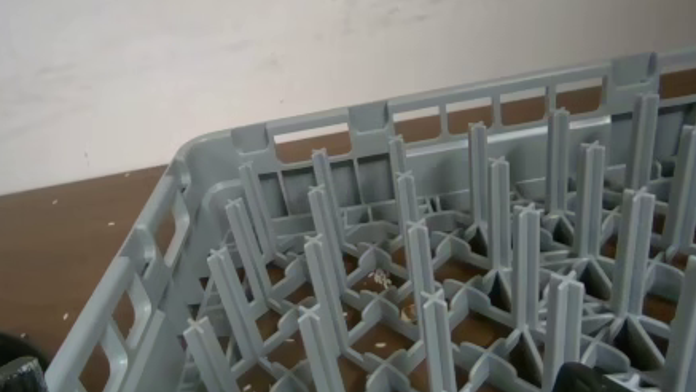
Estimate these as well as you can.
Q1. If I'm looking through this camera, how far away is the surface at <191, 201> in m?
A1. In camera coordinates, the surface at <191, 201> has a depth of 0.383 m.

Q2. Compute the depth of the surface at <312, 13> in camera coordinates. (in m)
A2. The surface at <312, 13> lies at roughly 0.565 m from the camera.

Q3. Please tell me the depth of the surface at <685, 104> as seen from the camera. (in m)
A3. The estimated depth of the surface at <685, 104> from the camera is 0.407 m.

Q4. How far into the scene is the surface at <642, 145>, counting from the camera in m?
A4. The camera sees the surface at <642, 145> at a depth of 0.388 m.

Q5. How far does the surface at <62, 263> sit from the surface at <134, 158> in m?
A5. The actual distance between the surface at <134, 158> and the surface at <62, 263> is close to 0.196 m.

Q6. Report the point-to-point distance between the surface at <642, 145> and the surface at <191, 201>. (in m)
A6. Going straight from the surface at <642, 145> to the surface at <191, 201> covers 0.328 m.

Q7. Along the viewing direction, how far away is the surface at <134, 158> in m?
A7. In this image, the depth of the surface at <134, 158> is roughly 0.638 m.

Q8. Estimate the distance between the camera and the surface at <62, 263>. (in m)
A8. Measured from the camera, the surface at <62, 263> is 0.480 m away.

